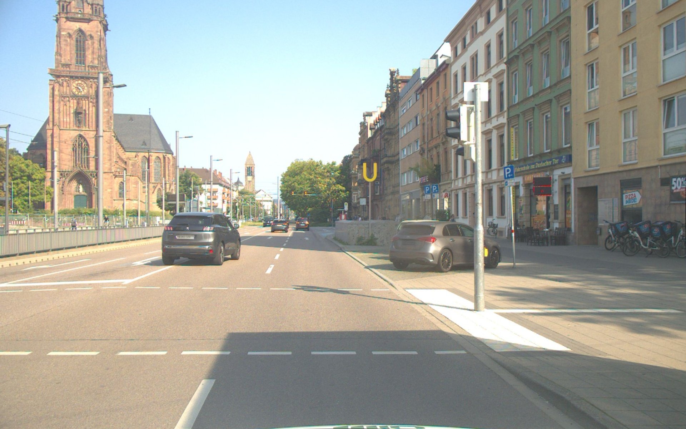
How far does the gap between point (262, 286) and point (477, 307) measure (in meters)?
5.01

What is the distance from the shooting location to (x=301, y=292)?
11.8 m

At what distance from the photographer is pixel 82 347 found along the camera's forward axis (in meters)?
6.48

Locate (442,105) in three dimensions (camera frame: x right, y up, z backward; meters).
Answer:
(9.05, 9.70, -55.49)

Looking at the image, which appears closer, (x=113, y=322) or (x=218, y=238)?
(x=113, y=322)

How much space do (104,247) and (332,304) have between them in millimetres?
24285

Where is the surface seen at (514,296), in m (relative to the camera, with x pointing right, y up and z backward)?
(3.25, -1.60, -11.31)

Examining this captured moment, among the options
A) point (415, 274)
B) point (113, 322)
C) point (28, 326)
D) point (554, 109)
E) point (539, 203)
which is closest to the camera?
point (28, 326)

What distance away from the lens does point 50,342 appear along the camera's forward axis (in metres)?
6.70

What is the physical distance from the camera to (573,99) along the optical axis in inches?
1164

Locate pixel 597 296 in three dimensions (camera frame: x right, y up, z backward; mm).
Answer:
(4930, -1622, -11419)

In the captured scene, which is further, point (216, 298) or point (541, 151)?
point (541, 151)

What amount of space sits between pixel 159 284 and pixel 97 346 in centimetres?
621

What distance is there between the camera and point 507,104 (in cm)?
3859

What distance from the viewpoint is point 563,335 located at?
7.42 m

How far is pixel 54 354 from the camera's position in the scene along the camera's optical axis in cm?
613

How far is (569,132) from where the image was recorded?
101 feet

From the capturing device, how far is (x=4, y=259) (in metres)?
20.3

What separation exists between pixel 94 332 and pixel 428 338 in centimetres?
421

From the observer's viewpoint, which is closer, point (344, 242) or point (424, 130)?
point (344, 242)

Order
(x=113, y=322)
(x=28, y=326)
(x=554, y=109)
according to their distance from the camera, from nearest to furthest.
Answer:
(x=28, y=326)
(x=113, y=322)
(x=554, y=109)

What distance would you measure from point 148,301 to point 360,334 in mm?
4566

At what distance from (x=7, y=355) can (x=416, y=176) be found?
56.1 metres
